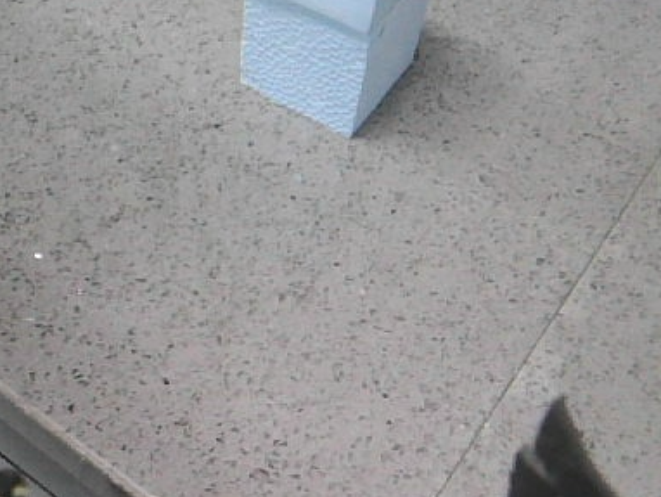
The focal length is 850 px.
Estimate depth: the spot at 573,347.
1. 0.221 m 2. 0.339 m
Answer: 2.
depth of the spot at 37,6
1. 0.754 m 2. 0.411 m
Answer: 2.
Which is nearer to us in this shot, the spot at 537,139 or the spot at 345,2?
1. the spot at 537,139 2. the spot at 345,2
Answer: 2.
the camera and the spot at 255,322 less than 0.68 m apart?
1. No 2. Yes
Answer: 2.
